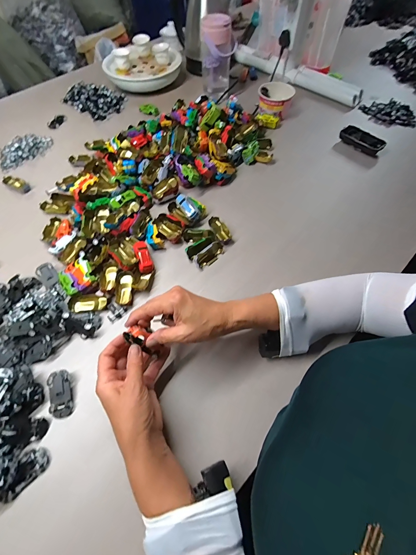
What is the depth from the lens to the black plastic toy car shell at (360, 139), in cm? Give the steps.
Edges: (340, 130), (381, 150)
Physical span parallel to the image plane ≈ 11.0 cm
Span in pixels = sqrt((381 - 340)^2 + (150 - 130)^2) = 46 px
Focal length ≈ 260 px
Depth = focal length * physical span / span in pixels = 260 * 11.0 / 46 = 62.2 cm
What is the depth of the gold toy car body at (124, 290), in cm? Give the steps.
Edges: (124, 274), (123, 306)
Physical span parallel to the image plane ≈ 5.8 cm
Span in pixels = sqrt((124 - 123)^2 + (306 - 274)^2) = 32 px
Depth = focal length * physical span / span in pixels = 260 * 5.8 / 32 = 47.1 cm
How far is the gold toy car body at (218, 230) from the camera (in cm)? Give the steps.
Edges: (211, 216), (229, 243)
Physical span parallel to the image plane ≈ 6.8 cm
Span in pixels = sqrt((229 - 211)^2 + (243 - 216)^2) = 32 px
Depth = focal length * physical span / span in pixels = 260 * 6.8 / 32 = 55.2 cm
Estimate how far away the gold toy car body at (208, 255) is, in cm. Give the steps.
Edges: (197, 265), (222, 245)
Physical span parallel to the image plane ≈ 6.2 cm
Span in pixels = sqrt((222 - 197)^2 + (265 - 245)^2) = 32 px
Depth = focal length * physical span / span in pixels = 260 * 6.2 / 32 = 50.4 cm
